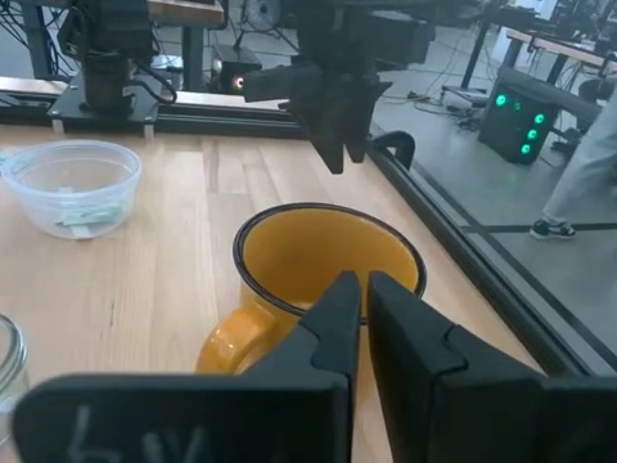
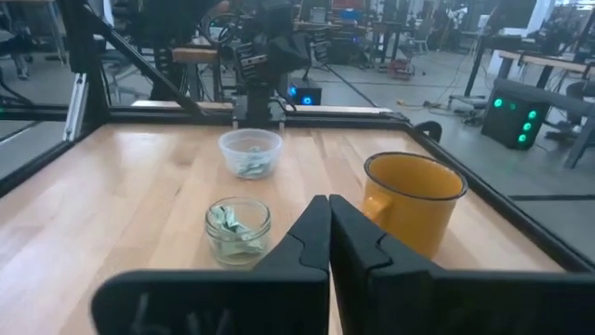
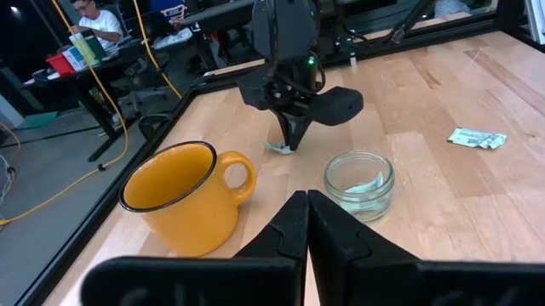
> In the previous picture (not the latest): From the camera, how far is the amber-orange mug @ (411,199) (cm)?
29.4 cm
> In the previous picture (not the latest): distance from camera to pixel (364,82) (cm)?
434.2 cm
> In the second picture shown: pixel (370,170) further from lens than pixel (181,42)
No
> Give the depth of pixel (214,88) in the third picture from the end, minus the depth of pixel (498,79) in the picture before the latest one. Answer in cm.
-80.2 cm
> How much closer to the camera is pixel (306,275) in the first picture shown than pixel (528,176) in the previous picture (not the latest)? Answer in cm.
224.1 cm
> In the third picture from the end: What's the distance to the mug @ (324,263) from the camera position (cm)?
29.3 cm
